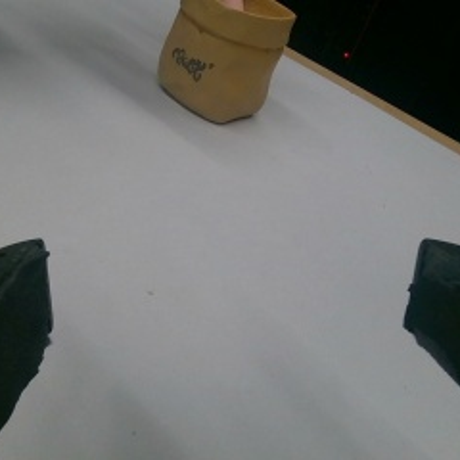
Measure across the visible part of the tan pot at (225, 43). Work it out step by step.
Actual size ≈ 7.7 cm
Edge pixels: (170, 34), (272, 72)
Apparent size = √((272 - 170)² + (72 - 34)²) = 109 px
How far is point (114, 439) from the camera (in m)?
0.13
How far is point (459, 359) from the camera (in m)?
0.08
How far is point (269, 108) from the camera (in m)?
0.35
